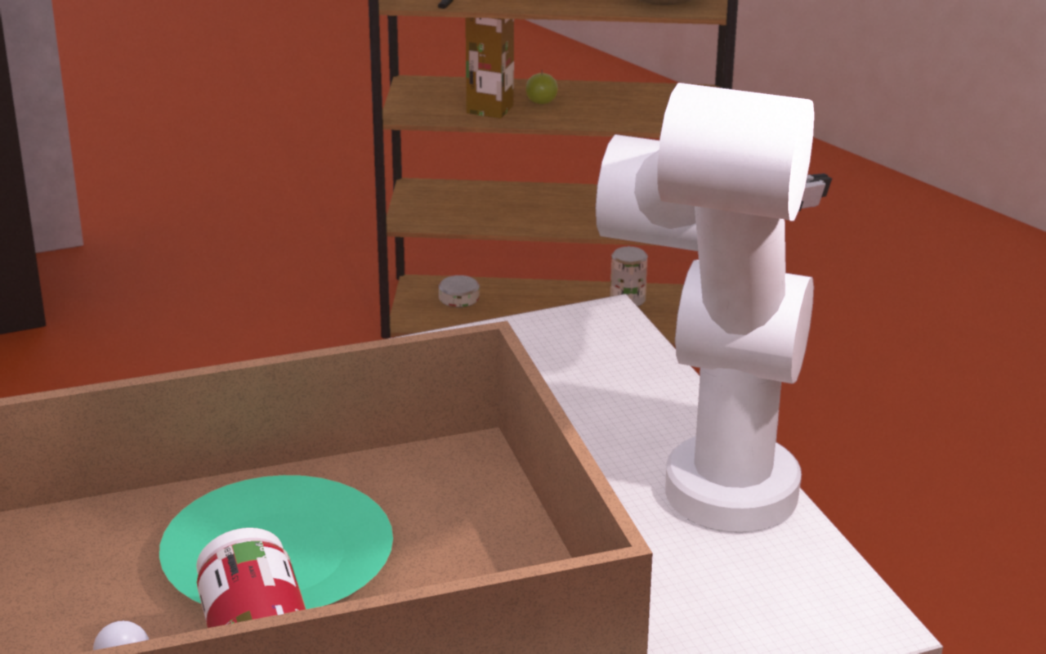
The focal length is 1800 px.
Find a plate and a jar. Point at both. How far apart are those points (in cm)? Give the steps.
Plate: pixel (306, 525), depth ≈ 169.8 cm
Jar: pixel (246, 578), depth ≈ 148.5 cm
Gap across the image ≈ 3.2 cm
Depth gap = 169.8 - 148.5 = 21.3 cm
Distance = √(gap across the image² + depth gap²) = √(3.2² + 21.3²) = 21.5 cm
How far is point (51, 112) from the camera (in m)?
3.834
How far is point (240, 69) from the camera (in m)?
4.910
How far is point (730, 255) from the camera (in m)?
1.520
